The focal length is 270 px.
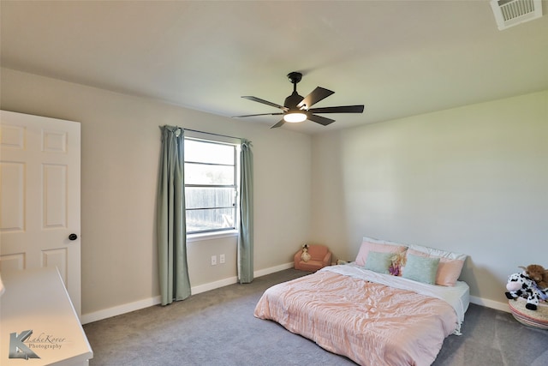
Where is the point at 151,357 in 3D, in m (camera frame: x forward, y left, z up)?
(2.32, 1.03, -1.48)

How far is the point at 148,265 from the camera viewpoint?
10.9ft

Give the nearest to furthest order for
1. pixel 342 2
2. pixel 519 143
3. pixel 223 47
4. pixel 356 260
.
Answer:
pixel 342 2
pixel 223 47
pixel 519 143
pixel 356 260

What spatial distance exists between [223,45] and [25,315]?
6.52 feet

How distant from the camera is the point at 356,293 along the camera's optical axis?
116 inches

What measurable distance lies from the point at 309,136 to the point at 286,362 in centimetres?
393

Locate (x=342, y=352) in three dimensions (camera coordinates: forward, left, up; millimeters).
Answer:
(2318, -578, -1439)

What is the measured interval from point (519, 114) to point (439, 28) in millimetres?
2195

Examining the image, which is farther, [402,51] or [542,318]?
[542,318]

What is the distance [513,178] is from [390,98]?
1.74 metres

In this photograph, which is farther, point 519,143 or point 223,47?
point 519,143

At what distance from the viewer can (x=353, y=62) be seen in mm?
2354

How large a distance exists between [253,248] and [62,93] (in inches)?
121

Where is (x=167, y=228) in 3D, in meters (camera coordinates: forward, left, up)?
(3.36, 1.31, -0.56)

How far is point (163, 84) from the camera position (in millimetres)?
2857

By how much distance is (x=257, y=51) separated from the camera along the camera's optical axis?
7.14 feet

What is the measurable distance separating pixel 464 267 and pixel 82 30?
466 cm

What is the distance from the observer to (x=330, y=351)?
2387 mm

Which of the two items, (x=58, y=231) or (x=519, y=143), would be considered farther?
(x=519, y=143)

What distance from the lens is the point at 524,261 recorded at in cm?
314

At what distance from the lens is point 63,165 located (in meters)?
2.65

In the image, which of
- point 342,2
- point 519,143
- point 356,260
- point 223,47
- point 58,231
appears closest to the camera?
point 342,2

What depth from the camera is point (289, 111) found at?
2520mm
